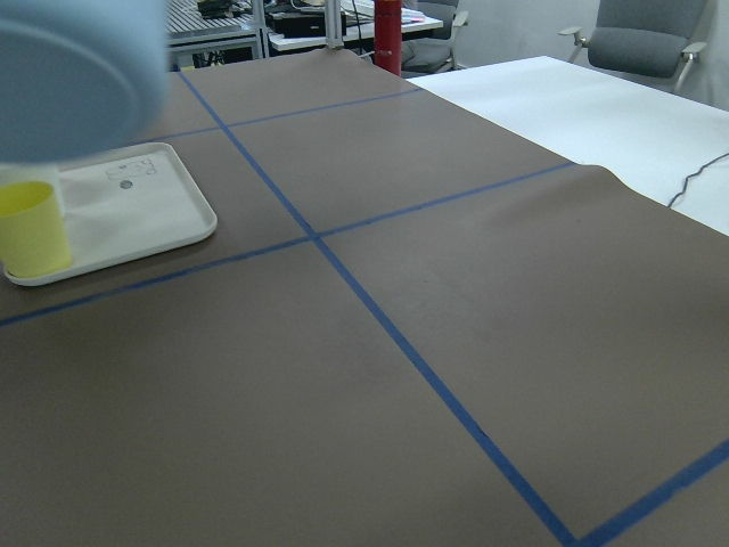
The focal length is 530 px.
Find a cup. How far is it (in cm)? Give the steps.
Position in the image: (34, 242)
Opposite edges: (23, 182), (38, 276)
Apparent size = sqrt((38 - 23)^2 + (276 - 182)^2) = 95 px
Actual size ≈ 9.8 cm
Depth = focal length * actual size / apparent size = 530 * 9.8 / 95 = 54.7 cm
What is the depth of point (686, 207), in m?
0.85
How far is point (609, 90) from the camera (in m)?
1.34
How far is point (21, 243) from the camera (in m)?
0.51
